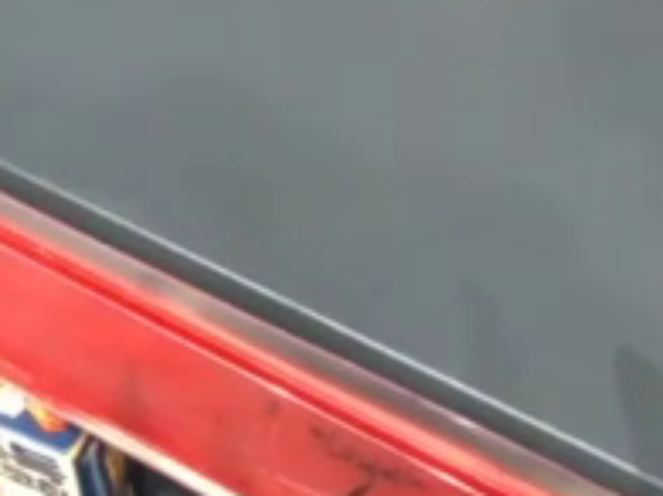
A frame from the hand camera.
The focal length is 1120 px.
> What is the distance between the camera and the point at (328, 341)? (Unit: cm) Format: JSON
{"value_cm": 22.4}
> dist the point at (205, 416) to the point at (324, 412)? (Unit: cm) Format: JSON
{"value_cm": 2.7}
> Let me check the distance from the point at (314, 215) to the point at (328, 341). (Unit: cm) Format: JSON
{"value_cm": 2.9}
> Guess how far the point at (205, 416) is from the lens. (Unit: cm) Format: JSON
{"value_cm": 23.6}
> Does the point at (324, 412) lie beyond 10 centimeters of the camera? Format: JSON
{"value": true}
> camera to the point at (317, 409) distance pls
(Unit: cm) Format: JSON
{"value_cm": 22.6}
